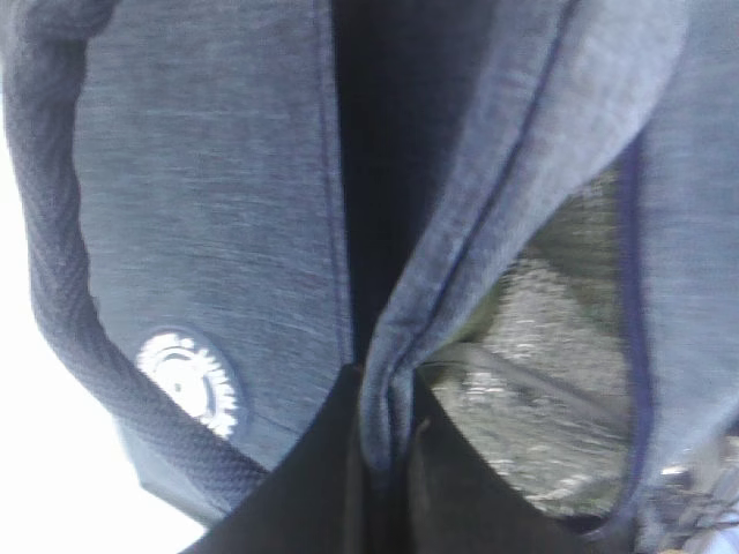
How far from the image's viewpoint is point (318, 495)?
72mm

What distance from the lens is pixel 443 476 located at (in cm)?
7.8

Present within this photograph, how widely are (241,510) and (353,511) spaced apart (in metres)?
0.014

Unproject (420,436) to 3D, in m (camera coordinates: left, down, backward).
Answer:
(-0.008, 0.028, -0.088)

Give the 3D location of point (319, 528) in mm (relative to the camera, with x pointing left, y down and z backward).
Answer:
(6, 31, -65)

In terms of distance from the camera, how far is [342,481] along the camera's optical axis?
0.250ft

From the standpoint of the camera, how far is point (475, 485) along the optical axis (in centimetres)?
7.6

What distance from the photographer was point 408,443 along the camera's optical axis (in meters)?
0.088

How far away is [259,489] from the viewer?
7.5 cm

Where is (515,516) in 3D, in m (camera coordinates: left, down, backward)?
(-0.017, 0.031, -0.069)

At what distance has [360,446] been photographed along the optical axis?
3.44 inches

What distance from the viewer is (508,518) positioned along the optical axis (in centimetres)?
6.8

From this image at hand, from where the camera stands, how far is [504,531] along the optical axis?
6.5cm
